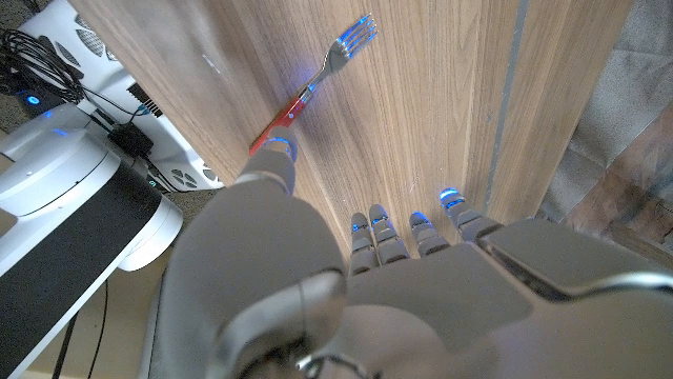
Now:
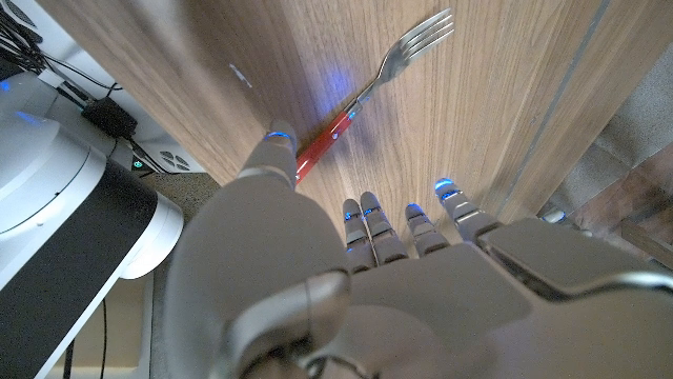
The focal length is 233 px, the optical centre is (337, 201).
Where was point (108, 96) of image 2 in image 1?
[131, 121]
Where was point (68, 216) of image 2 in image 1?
[84, 202]
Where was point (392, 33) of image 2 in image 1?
[329, 35]
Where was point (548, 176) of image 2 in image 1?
[528, 180]
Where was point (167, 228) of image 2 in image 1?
[167, 225]
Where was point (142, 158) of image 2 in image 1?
[156, 177]
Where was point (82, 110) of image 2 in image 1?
[108, 133]
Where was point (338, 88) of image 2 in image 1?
[290, 77]
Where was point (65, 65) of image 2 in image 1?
[99, 96]
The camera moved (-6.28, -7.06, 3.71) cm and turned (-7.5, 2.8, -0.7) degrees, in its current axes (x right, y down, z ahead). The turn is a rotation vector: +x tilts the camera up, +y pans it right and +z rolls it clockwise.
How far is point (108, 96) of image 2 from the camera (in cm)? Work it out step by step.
In image 1: (131, 121)
Lens distortion: small, but non-square pixels can throw off triangulation
Estimated depth ~ 60.7 cm
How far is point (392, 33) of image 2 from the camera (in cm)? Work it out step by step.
In image 1: (329, 35)
Lens distortion: small, but non-square pixels can throw off triangulation
Estimated depth ~ 18.9 cm
